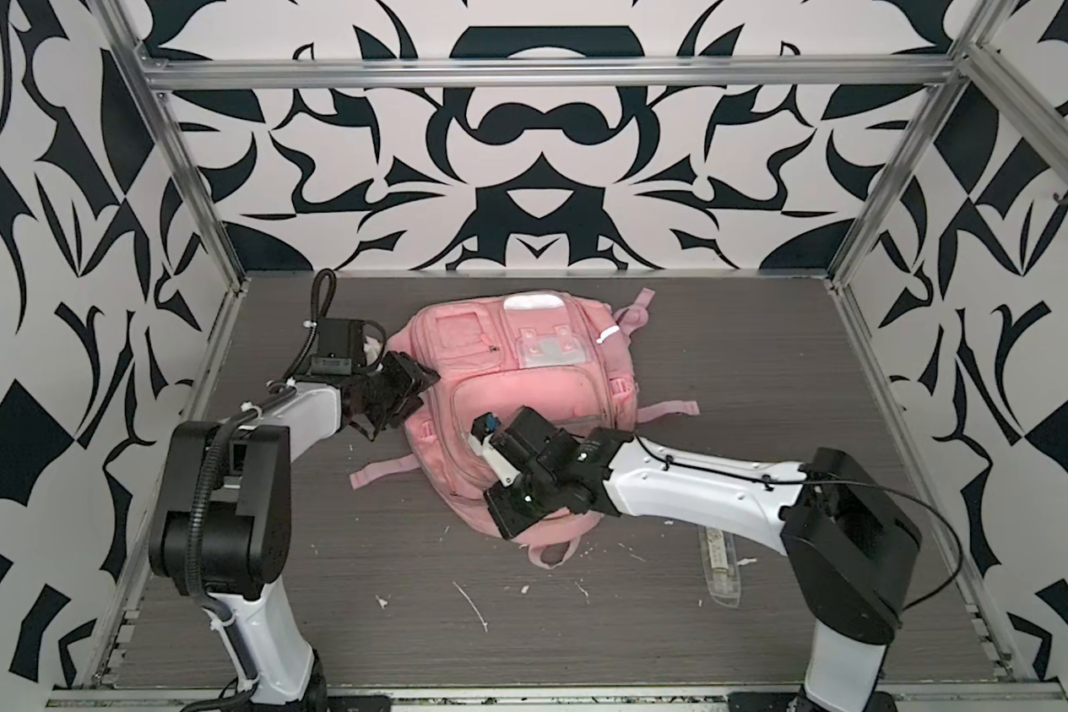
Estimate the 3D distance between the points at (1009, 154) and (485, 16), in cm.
74.5
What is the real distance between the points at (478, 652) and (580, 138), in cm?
79.7
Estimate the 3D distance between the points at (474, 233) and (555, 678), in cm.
77.2
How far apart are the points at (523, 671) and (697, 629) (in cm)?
23.3
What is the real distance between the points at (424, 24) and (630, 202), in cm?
46.4
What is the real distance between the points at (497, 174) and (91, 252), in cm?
62.3
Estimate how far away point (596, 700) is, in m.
0.789
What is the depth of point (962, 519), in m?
0.958
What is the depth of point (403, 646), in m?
0.820
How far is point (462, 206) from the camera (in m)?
1.166
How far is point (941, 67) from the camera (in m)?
0.953
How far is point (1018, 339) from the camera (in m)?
0.852
